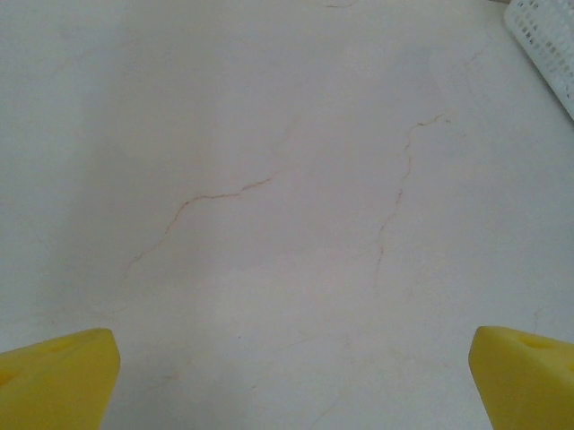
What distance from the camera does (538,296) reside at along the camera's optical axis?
1.064 ft

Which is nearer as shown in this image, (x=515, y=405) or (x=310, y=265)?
(x=515, y=405)

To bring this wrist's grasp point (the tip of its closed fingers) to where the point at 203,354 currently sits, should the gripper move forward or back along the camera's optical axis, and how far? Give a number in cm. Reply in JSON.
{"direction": "forward", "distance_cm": 11.8}

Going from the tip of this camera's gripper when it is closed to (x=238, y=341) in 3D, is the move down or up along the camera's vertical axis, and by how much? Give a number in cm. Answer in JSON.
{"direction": "down", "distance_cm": 4.5}

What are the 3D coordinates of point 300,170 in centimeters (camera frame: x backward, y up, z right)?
(-29.0, 3.6, 1.1)

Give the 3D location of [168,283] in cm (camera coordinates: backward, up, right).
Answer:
(-22.1, -4.3, -7.5)

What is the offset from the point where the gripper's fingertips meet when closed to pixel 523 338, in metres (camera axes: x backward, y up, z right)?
(0.011, 0.006, 0.054)

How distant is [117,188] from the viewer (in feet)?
0.766

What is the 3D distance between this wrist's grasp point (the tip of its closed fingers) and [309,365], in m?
0.151

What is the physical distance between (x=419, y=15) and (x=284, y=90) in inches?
10.17

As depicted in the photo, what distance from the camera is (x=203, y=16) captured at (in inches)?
12.60

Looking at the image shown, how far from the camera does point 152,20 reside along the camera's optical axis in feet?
0.981

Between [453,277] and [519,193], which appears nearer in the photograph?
[453,277]

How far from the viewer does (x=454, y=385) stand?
259 millimetres

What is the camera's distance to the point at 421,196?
324 millimetres

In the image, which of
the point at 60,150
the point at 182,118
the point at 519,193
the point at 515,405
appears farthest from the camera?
the point at 519,193

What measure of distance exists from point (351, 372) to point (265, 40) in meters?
0.297

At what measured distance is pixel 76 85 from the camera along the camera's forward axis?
252 millimetres

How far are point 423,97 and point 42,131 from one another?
0.355 meters

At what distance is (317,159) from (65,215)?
188 millimetres

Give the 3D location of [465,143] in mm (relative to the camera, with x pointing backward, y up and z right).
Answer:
(-377, 76, 191)

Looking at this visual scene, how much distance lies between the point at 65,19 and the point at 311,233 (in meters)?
0.253

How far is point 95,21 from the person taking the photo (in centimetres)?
27.9

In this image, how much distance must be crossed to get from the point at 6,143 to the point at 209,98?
0.462 feet

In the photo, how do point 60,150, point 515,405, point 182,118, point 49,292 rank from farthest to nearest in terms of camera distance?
point 182,118, point 60,150, point 49,292, point 515,405

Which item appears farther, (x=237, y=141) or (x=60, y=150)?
(x=237, y=141)

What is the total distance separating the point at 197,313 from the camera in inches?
8.65
